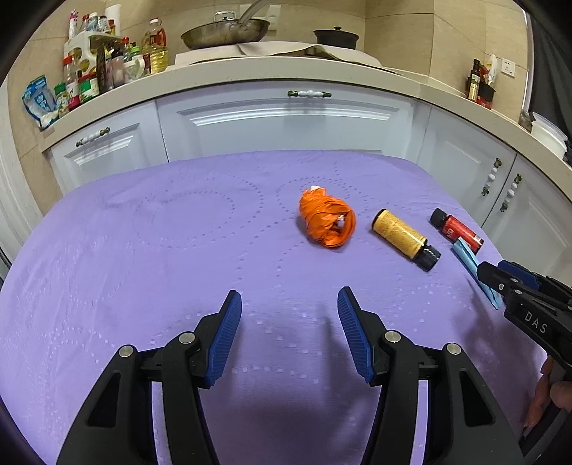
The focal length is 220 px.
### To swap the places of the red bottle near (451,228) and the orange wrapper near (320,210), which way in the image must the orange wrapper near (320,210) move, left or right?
Right.

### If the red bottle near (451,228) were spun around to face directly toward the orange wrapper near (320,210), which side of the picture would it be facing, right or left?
Left.

